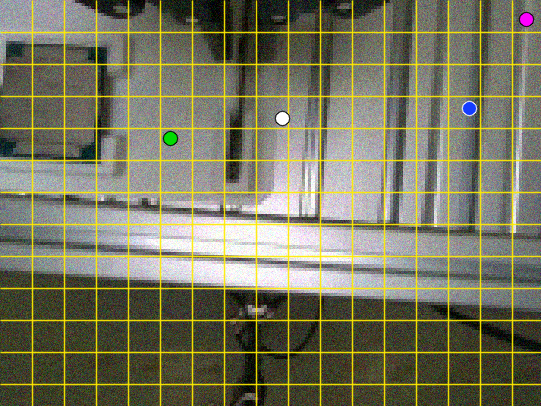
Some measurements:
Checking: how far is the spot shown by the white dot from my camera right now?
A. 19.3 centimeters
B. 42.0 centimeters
A.

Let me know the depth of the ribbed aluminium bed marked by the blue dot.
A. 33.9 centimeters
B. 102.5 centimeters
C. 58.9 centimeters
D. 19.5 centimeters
D.

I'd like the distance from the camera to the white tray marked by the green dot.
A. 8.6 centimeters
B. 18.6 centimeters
B.

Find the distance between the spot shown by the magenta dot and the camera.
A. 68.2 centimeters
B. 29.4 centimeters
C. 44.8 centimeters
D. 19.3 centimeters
D.

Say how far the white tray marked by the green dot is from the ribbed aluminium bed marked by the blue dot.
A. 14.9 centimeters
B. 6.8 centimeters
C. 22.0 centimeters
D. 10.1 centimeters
A.

